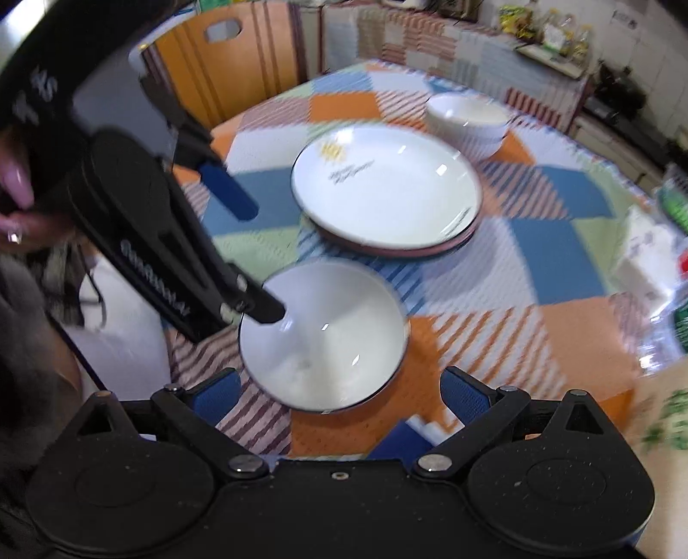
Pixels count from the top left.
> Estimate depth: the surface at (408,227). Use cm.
About 31.0 cm.
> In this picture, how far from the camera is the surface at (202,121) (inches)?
24.1 in from the camera.
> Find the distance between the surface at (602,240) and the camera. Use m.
The camera is 0.323 m from the surface at (602,240).
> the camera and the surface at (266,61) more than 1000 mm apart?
no
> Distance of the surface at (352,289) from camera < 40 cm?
yes
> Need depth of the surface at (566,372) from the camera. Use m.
About 0.242 m from the camera.
